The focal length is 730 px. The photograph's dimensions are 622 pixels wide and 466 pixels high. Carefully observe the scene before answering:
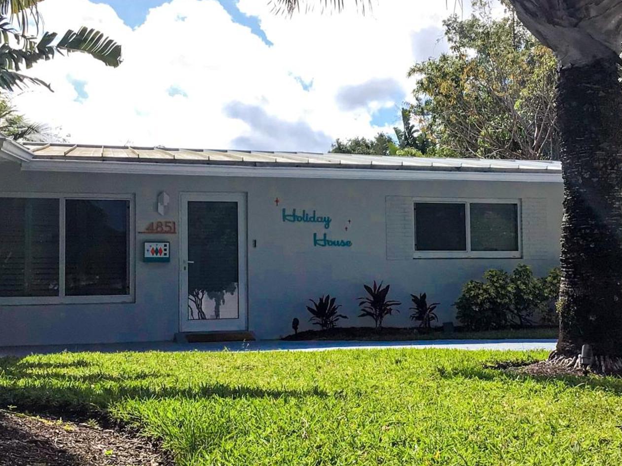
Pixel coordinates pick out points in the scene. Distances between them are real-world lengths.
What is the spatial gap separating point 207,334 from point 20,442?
738 centimetres

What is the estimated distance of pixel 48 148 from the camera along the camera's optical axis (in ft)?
39.9

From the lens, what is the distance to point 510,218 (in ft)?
44.6

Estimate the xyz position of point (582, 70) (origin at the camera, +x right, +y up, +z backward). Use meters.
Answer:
(2.69, 1.61, -7.13)

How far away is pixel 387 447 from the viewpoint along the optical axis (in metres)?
4.29

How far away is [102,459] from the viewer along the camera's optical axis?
169 inches

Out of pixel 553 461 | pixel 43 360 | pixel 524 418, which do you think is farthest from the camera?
pixel 43 360

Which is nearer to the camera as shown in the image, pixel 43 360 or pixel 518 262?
pixel 43 360

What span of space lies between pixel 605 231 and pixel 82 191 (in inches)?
317

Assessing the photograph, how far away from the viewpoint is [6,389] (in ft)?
20.4

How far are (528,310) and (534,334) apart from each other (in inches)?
57.6

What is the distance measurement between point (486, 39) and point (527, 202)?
46.3 feet

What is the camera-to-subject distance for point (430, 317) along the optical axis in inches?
502

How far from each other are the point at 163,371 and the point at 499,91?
21192 millimetres

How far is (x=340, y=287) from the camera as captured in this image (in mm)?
12630

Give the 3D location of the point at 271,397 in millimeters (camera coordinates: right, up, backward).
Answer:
(-310, -1320, -5817)

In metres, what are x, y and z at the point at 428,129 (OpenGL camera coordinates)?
(4.82, 4.24, -29.73)

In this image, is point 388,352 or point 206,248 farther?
point 206,248

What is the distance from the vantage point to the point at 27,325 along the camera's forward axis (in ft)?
37.4

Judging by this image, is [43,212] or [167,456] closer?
[167,456]

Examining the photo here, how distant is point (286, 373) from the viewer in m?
7.33

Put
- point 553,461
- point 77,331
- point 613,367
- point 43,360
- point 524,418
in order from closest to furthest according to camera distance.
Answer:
point 553,461
point 524,418
point 613,367
point 43,360
point 77,331

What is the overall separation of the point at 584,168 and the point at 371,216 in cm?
603
